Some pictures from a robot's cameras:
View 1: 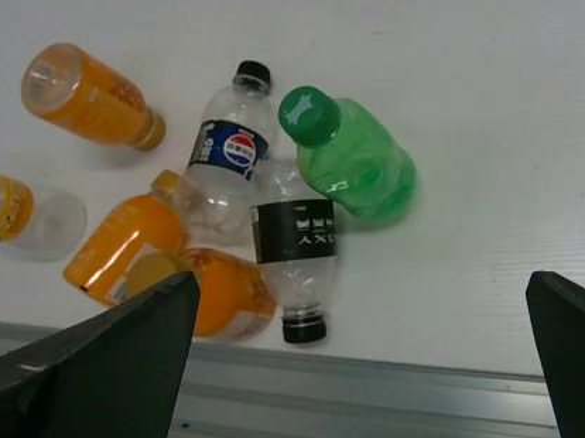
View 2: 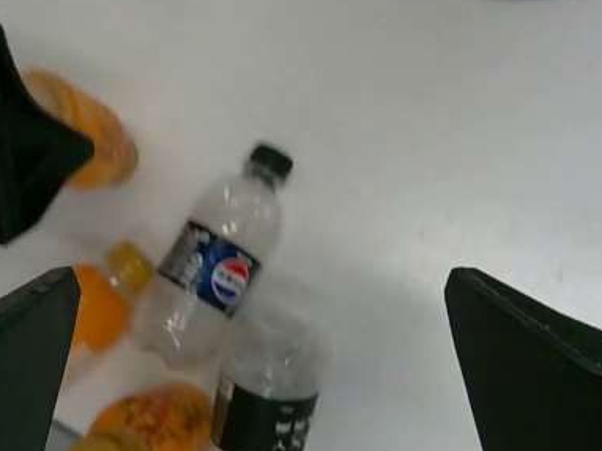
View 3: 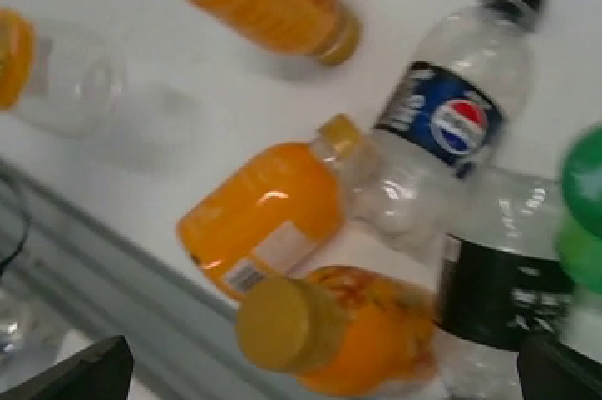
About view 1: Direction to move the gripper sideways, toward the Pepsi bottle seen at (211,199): left.
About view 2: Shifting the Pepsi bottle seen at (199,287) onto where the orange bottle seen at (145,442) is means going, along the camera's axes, 24 millimeters left, 77 millimeters down and 44 millimeters back.
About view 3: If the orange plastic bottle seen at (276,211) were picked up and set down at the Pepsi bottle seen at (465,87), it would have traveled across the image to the right.
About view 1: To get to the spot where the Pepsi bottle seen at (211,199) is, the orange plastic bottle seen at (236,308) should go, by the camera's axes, 27 millimeters left, 76 millimeters up and 34 millimeters forward.
